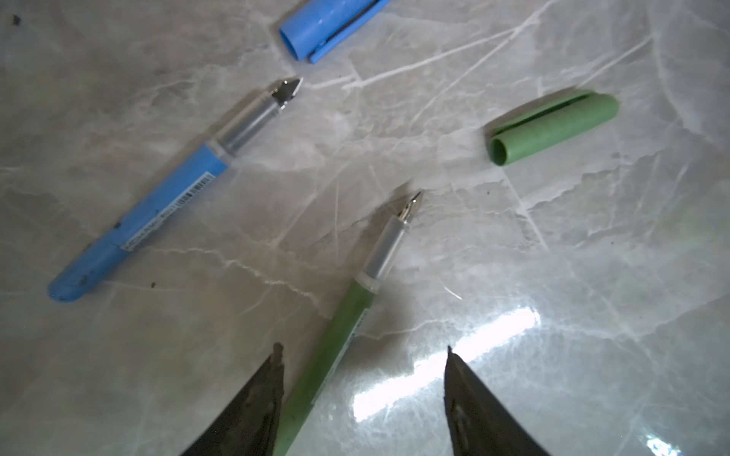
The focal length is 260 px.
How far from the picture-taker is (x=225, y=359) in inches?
4.34

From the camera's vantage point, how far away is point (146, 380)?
10.7 cm

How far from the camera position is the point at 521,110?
0.120 metres

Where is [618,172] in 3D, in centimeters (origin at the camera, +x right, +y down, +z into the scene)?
(12.5, -2.4, 12.5)

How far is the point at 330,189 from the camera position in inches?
4.44

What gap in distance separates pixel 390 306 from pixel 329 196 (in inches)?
2.12

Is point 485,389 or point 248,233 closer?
point 485,389

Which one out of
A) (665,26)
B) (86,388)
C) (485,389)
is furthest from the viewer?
(665,26)

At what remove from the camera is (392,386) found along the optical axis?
0.117 metres

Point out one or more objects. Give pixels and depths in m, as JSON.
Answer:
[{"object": "green pen", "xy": [356, 300], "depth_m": 0.106}, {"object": "green cap", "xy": [553, 130], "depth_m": 0.111}, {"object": "blue cap", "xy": [328, 24], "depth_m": 0.102}, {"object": "blue pen", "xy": [138, 220], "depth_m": 0.098}]

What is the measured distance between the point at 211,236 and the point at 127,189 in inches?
1.50

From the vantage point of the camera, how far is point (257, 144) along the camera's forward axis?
0.360 ft

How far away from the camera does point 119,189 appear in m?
0.105

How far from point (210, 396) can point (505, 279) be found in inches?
5.55

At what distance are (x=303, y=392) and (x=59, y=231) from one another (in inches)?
4.61

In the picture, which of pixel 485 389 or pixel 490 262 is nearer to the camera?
pixel 485 389

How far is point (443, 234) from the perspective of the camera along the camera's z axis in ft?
0.387

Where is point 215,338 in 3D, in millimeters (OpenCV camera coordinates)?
(-64, 45, 110)
